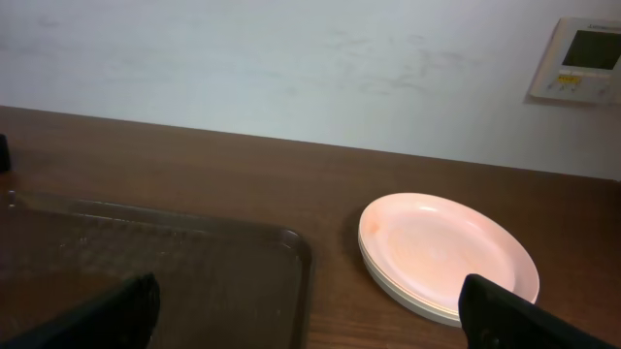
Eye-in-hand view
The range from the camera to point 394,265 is 34.0 cm.
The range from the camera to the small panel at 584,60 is 51.3 cm.
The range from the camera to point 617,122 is 56.0 cm.
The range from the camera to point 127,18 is 55.1 cm.
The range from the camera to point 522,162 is 61.4 cm.
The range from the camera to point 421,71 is 54.9 cm.
